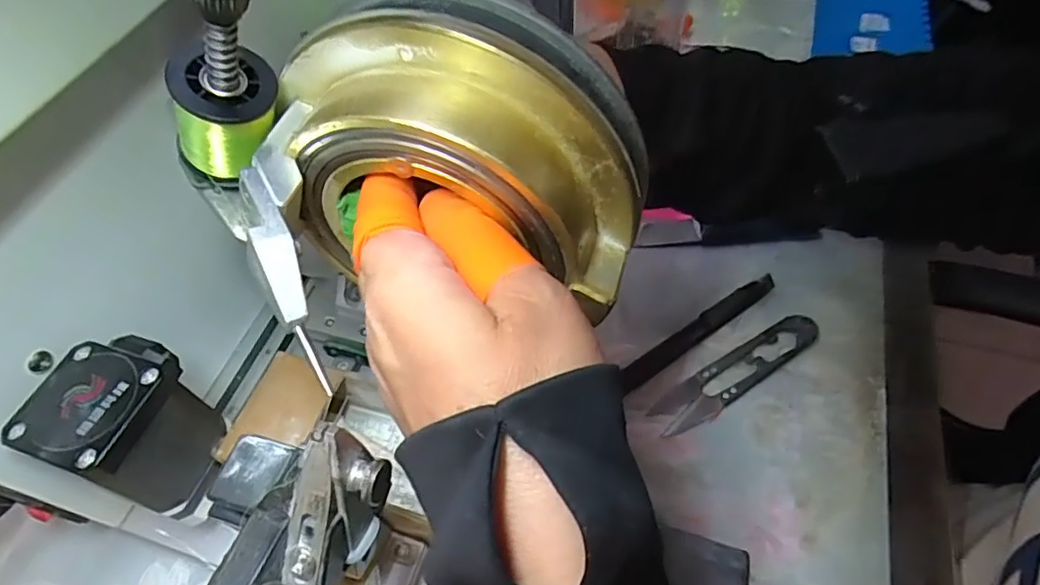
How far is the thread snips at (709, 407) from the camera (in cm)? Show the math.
Opposite edges: (661, 434), (818, 331)
Real size ≈ 9.7 cm
Apparent size = √((818 - 661)² + (434 - 331)²) = 188 px
Focal length ≈ 590 px
Depth = focal length · real size / apparent size = 590 · 9.7 / 188 = 30.4 cm
